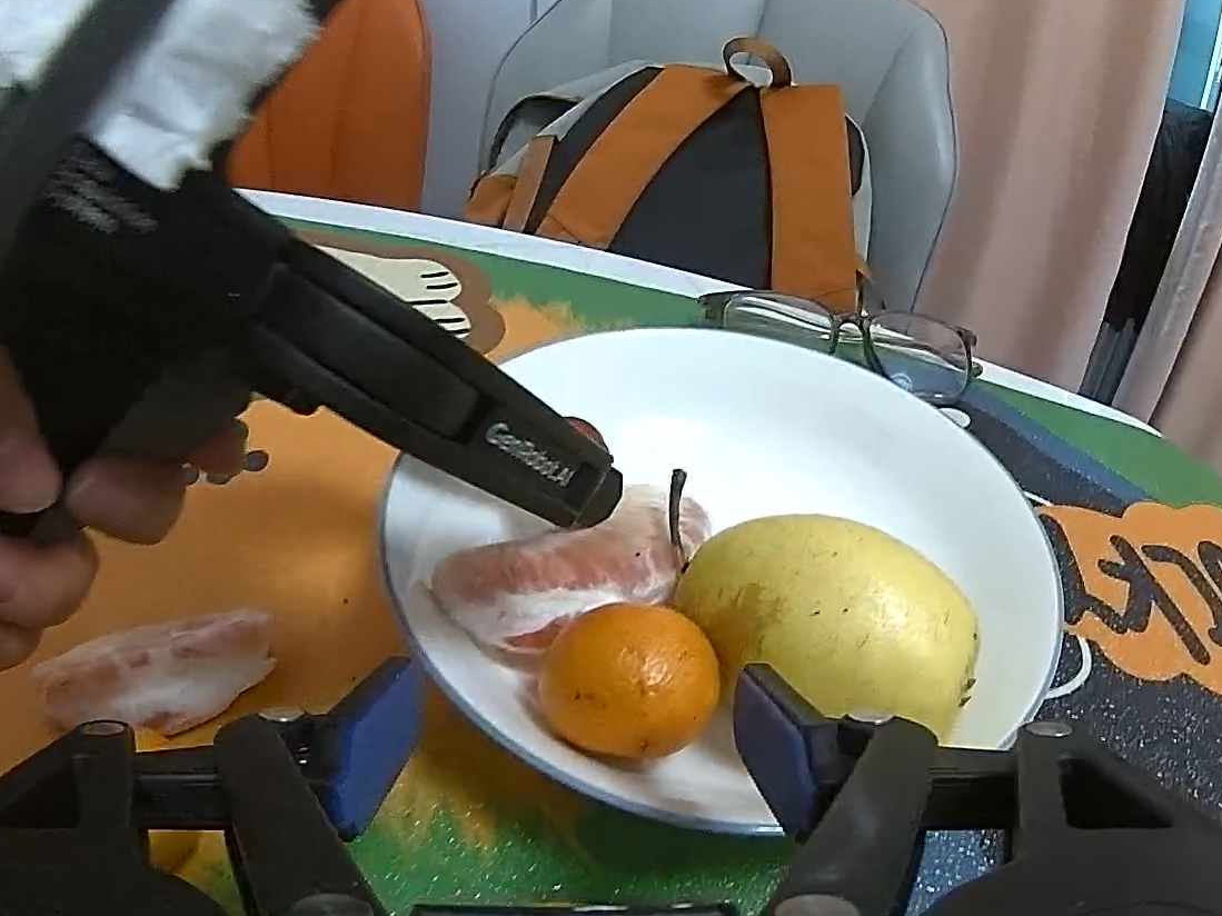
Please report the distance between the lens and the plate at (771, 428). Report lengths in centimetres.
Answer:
30 cm
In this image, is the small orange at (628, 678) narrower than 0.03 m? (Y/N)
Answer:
N
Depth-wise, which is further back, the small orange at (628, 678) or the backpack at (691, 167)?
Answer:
The backpack
